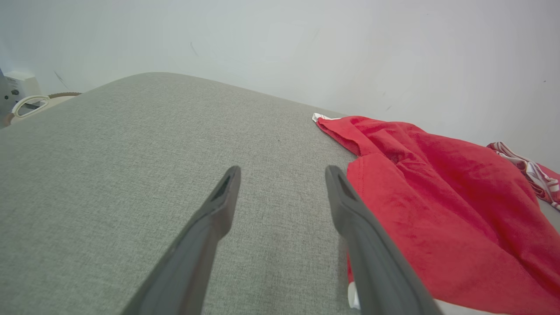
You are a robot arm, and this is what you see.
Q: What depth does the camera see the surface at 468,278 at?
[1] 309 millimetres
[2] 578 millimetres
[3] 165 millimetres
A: [3] 165 millimetres
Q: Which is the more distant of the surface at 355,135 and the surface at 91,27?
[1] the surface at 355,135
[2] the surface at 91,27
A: [2] the surface at 91,27
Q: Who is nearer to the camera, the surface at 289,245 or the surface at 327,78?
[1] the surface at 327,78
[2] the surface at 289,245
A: [2] the surface at 289,245
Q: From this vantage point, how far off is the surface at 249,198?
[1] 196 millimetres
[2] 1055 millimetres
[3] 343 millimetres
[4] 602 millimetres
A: [1] 196 millimetres
